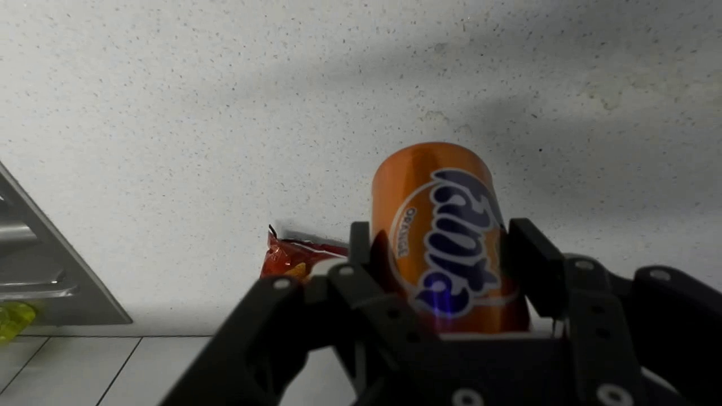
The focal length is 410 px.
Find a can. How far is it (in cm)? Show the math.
Position in the image: (436, 226)
Edges: (380, 261), (504, 228)
Apparent size = √((504 − 380)² + (261 − 228)²) = 128 px
True size ≈ 4.6 cm
Distance = focal length × true size / apparent size = 410 × 4.6 / 128 = 14.7 cm
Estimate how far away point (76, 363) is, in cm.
66.9
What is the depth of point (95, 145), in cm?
45.9
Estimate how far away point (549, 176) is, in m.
0.393
